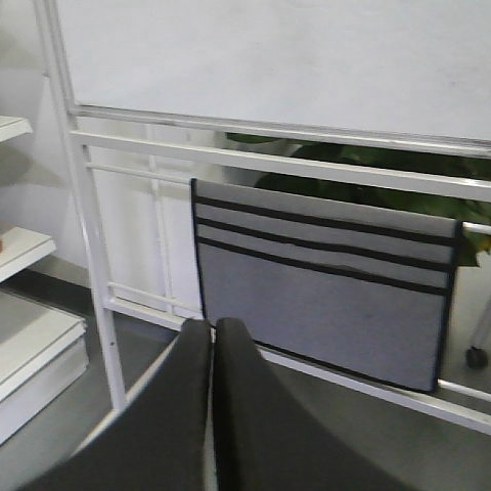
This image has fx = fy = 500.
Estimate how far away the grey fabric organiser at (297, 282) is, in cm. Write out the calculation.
True span ~ 39.4 cm
Edge pixels: (199, 267), (449, 307)
Apparent span = sqrt((449 - 199)**2 + (307 - 267)**2) = 253 px
Distance from the camera = focal length * true span / apparent span = 500 * 39.4 / 253 = 77.9 cm
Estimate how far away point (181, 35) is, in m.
0.724
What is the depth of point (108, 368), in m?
1.086
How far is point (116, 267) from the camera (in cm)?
128.2
